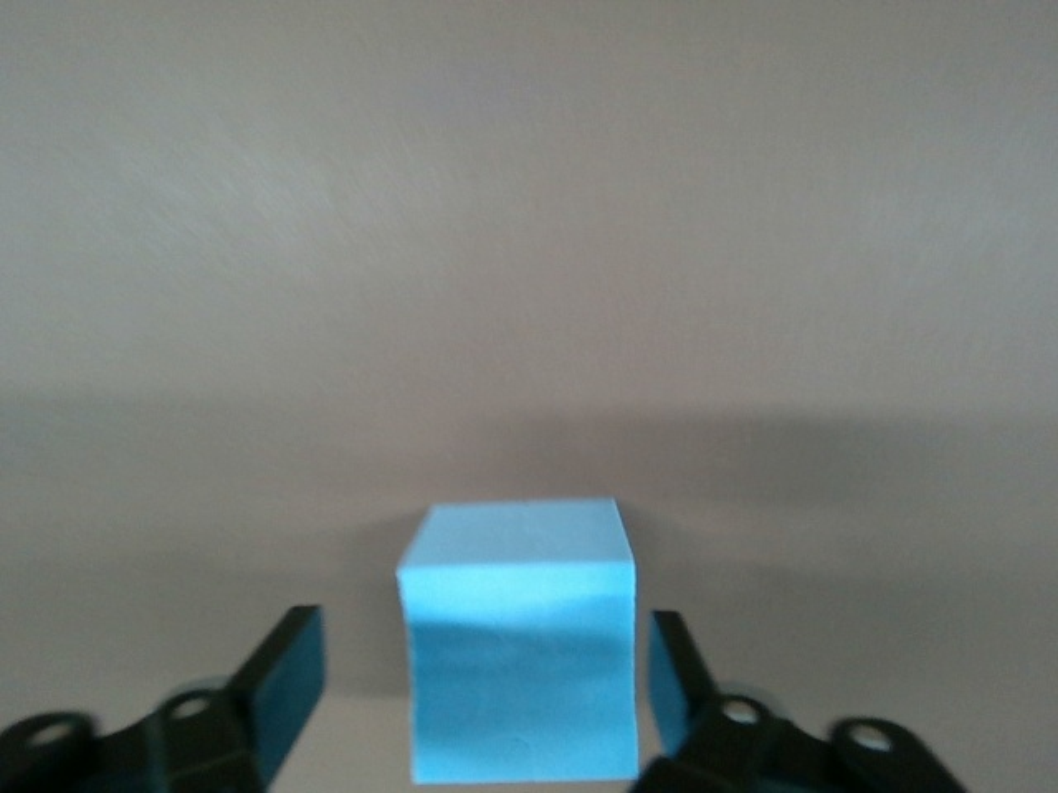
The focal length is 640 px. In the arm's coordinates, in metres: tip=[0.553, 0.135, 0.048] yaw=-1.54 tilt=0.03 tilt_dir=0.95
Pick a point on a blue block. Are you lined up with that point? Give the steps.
Blue block: pixel (519, 587)
Going straight down, the gripper lands at: (491, 631)
Error right in the picture ≈ 0.007 m
Error up in the picture ≈ 0.016 m
Picture right, in the arm's axes = (cos(yaw), sin(yaw)) = (cos(-1.54), sin(-1.54)) = (0.031, -1.000)
Picture up, in the arm's axes = (-sin(yaw), cos(yaw)) = (1.000, 0.031)
Move = error right × picture right + error up × picture up = 0.007 × (0.031, -1.000) + 0.016 × (1.000, 0.031) = (0.016, -0.007) m
New position = tip + move = (0.553, 0.135) + (0.016, -0.007) = (0.569, 0.128) m
Distance to move = √(0.016² + (-0.007)²) = 0.017 m
Lined up (within 0.02 m)? 0.017 < 0.02, so yes
